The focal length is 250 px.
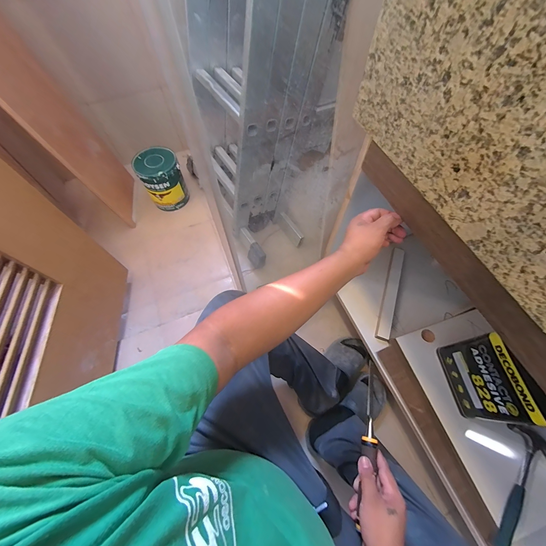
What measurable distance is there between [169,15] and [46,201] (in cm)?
65.5

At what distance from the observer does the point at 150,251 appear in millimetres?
1132

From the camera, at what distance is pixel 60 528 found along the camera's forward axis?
139 mm

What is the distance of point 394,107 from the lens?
12.75 inches

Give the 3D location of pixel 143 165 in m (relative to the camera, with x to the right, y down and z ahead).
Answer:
(-0.536, -0.442, 1.031)

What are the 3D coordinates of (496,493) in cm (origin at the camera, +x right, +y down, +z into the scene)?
(49.0, 48.2, 54.7)

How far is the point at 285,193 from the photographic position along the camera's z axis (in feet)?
3.32

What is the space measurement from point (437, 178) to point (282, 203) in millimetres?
784

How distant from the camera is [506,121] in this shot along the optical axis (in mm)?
221

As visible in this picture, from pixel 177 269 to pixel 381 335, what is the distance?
83.5cm

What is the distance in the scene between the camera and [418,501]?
0.52 m

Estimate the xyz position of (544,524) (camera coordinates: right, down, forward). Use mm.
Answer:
(576, 534, 529)

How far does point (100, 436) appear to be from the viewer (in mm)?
186

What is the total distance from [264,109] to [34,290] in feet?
2.39

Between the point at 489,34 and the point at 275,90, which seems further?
the point at 275,90

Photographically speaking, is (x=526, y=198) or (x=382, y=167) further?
(x=382, y=167)

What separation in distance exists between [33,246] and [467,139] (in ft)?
3.12

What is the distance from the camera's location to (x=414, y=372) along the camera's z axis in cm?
66.8

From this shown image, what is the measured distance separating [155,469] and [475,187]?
1.341 ft

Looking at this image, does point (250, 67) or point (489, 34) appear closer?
point (489, 34)

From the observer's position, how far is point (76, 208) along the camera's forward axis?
1.27m

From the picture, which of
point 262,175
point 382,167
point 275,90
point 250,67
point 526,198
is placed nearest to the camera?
point 526,198

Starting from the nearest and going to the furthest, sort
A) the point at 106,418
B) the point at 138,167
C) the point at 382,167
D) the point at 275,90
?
the point at 106,418 → the point at 382,167 → the point at 275,90 → the point at 138,167
